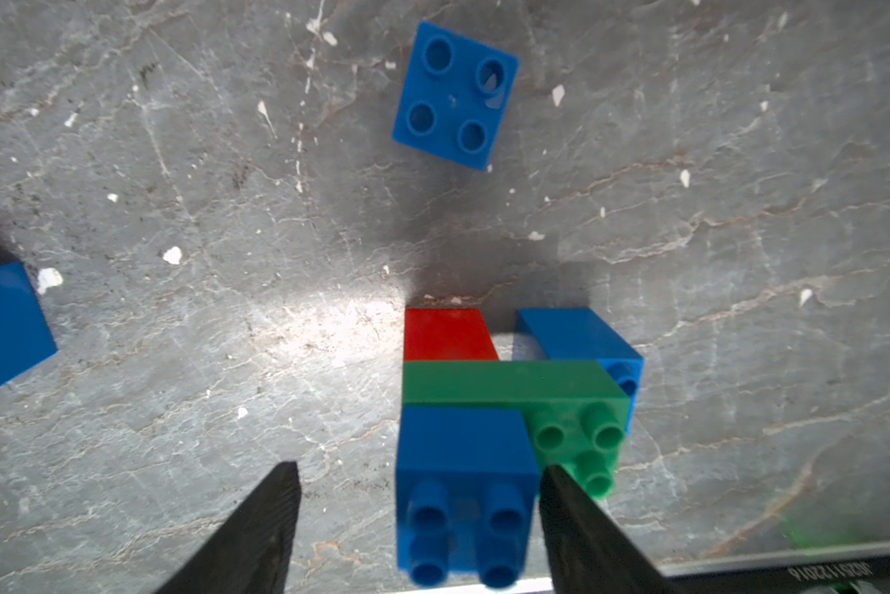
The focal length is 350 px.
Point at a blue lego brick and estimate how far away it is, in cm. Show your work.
Pixel: (459, 78)
Edges: (405, 80), (504, 112)
Span in pixels = √((504 − 405)² + (112 − 80)²) = 104 px
Real span ≈ 3.1 cm
Distance from the camera = focal length × real span / span in pixels = 350 × 3.1 / 104 = 10.4 cm
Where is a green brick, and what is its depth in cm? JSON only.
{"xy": [567, 397], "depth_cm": 9.4}
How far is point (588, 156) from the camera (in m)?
0.132
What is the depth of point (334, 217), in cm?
13.7
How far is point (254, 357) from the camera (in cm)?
15.5
